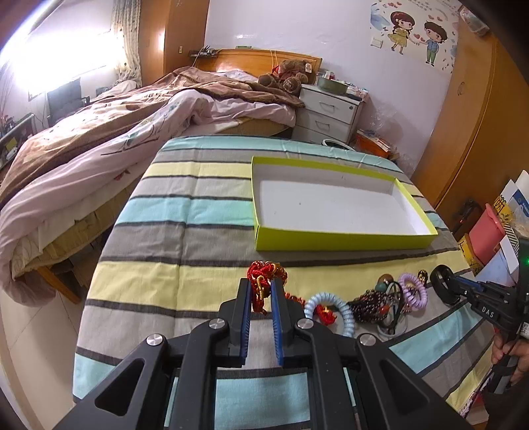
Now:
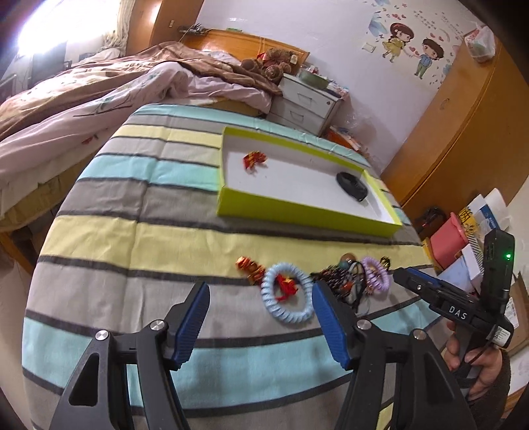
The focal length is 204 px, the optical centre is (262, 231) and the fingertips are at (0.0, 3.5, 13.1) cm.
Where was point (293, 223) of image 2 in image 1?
[330, 250]
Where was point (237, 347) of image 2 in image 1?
[279, 375]
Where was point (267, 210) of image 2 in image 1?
[304, 242]
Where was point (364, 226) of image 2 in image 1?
[399, 242]
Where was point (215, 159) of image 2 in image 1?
[247, 191]
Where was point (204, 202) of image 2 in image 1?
[242, 239]
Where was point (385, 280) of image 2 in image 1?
[423, 296]
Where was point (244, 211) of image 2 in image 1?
[282, 245]
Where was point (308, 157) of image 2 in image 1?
[340, 174]
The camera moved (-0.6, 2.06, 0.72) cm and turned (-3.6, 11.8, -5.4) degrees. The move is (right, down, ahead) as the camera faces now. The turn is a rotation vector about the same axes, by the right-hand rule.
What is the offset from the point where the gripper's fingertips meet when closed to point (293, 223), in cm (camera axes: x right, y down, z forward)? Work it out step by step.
In image 1: (330, 250)
Lens distortion: small
With the camera's turn undone = (330, 250) rotated by (3.6, -11.8, 5.4) degrees = (284, 241)
Disparity in y = 241 − 223 = 18 px
Pixels from centre = 241 − 231 = 10 px
Depth = (focal length × move down − pixels from centre × move ahead) / disparity = (204 × 2.06 − 10 × 0.72) / 18 = (420.24 − 7.2) / 18 = 413.04 / 18 = 22.9 cm
Right of the camera = (x − centre x) × depth / focal length = (293 − 262) × 22.9 / 204 = 3.5 cm
Down from the camera = (y − centre y) × depth / focal length = (223 − 231) × 22.9 / 204 = -0.9 cm
From the fingertips = (right, down, depth) − fingertips = (3.5, -0.9, 22.9) − (0.0, 3.5, 13.1) = (3.5, -4.4, 9.8) cm
Would closing now pinch that exact spot? no
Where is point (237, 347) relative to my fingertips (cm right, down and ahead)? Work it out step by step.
In image 1: (279, 375)
Lens distortion: too large to triangulate
Depth ≈ 12.6 cm
Right of the camera ≈ -1.8 cm
Down from the camera ≈ 8.2 cm
From the fingertips = (right, down, depth) − fingertips = (-1.8, 8.2, 12.6) − (0.0, 3.5, 13.1) = (-1.8, 4.7, -0.5) cm
Would closing now pinch that exact spot? no
